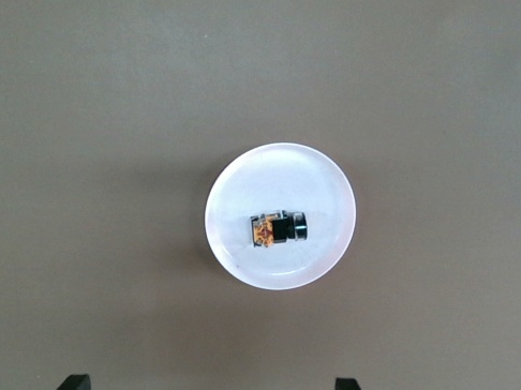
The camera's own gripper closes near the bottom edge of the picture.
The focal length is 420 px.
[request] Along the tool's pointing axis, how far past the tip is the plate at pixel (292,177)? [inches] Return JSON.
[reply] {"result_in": 14.2}
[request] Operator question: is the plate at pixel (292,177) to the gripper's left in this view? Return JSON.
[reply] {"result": false}
